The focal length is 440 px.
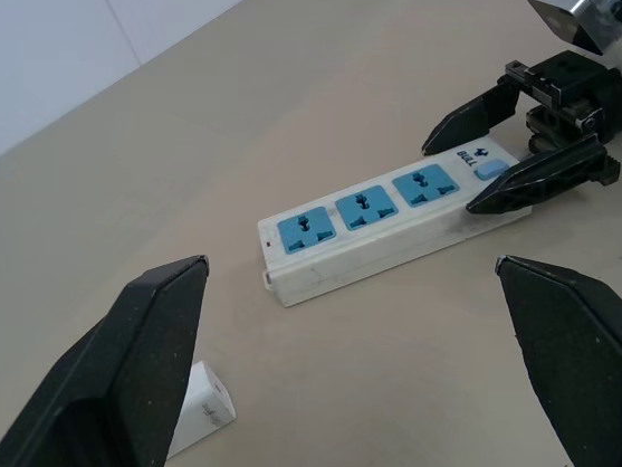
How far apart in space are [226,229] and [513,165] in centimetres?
21.0

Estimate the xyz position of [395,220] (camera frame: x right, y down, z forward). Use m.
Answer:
(0.051, -0.008, 0.266)

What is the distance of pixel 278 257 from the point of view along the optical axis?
10.67 inches

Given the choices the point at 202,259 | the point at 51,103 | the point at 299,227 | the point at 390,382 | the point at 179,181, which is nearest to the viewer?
the point at 202,259

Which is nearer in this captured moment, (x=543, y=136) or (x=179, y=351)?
(x=179, y=351)

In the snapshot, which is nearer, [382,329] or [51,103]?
[382,329]

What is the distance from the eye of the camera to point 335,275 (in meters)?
0.271

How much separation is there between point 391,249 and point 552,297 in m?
0.189

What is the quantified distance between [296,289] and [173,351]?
0.634ft

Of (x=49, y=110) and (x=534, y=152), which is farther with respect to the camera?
(x=49, y=110)

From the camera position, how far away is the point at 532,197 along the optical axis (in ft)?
0.822

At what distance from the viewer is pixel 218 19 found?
80.6 centimetres

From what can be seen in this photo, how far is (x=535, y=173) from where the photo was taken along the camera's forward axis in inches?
9.64

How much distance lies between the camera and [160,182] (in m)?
0.432

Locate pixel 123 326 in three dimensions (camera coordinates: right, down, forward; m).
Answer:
(-0.029, 0.014, 0.067)

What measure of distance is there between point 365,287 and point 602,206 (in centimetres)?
15.2

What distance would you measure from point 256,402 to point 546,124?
0.246 meters

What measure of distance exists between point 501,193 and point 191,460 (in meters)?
0.219

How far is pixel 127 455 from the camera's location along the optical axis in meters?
0.063

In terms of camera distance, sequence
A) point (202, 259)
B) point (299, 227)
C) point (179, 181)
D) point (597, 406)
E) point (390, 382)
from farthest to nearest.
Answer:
point (179, 181), point (299, 227), point (390, 382), point (202, 259), point (597, 406)

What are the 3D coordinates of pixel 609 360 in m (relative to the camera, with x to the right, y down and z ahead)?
(0.045, 0.019, 0.065)

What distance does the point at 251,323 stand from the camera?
0.278 meters

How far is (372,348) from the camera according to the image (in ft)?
0.797
